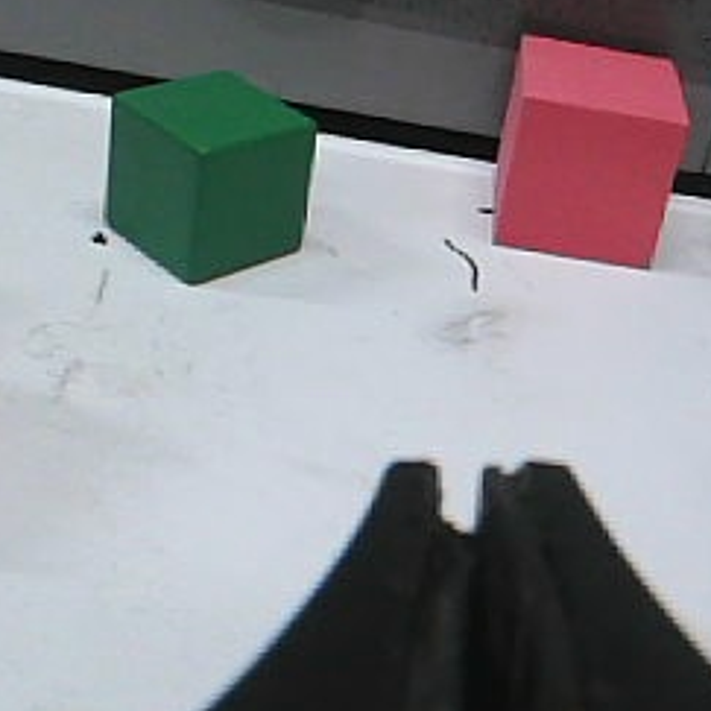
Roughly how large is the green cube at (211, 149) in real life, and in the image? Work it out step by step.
Physical size ≈ 7.0 cm
Opposite edges: (203, 280), (216, 75)
Size in the image = sqrt((216 - 203)^2 + (280 - 75)^2) = 205 px
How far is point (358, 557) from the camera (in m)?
0.103
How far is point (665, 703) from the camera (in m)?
0.081
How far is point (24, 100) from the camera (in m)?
0.551
